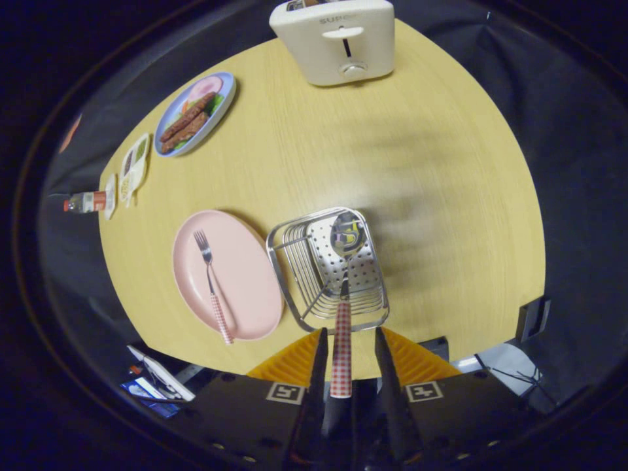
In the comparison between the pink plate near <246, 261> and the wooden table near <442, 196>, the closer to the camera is the wooden table.
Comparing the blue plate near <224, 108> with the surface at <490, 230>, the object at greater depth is the blue plate near <224, 108>.
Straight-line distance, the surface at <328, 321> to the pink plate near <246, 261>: 142 millimeters.
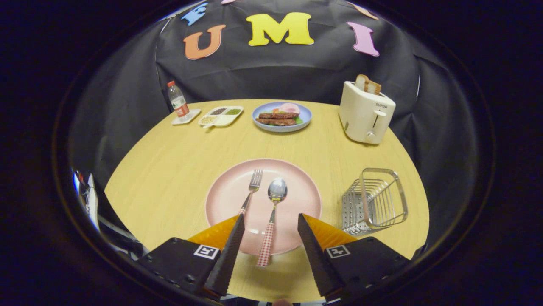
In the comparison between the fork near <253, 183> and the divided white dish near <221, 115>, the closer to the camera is the fork.
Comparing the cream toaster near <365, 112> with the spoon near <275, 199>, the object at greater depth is the cream toaster.
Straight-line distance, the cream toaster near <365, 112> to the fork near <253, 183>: 331 millimeters.
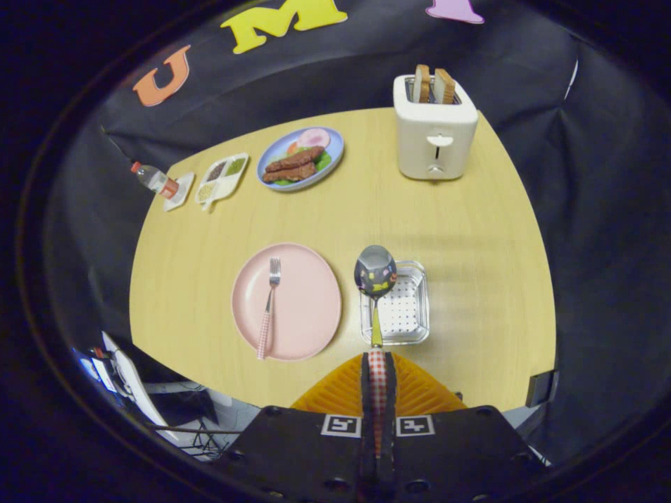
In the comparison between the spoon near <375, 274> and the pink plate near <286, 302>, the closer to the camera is the spoon.
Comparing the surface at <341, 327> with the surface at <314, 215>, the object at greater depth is the surface at <314, 215>.
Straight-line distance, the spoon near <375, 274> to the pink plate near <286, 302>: 227 millimeters.
